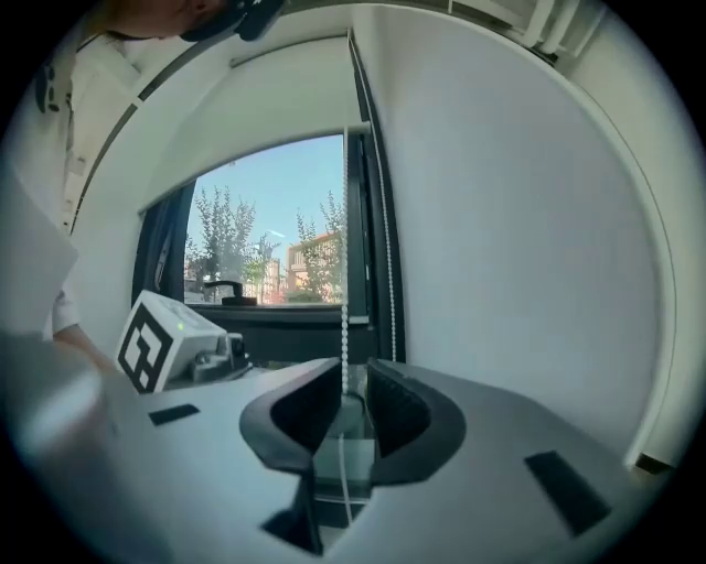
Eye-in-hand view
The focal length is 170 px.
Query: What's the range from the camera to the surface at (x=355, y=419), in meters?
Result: 0.099 meters.
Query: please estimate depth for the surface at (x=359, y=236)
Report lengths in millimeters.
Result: 276 millimeters.
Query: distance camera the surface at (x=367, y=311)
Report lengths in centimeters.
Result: 26.4 centimeters.
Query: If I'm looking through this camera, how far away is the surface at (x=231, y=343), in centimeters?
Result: 12.3 centimeters.
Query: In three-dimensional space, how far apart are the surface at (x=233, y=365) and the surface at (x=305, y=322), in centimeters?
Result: 15.0 centimeters.
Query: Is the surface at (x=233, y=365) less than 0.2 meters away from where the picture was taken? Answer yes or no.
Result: Yes.
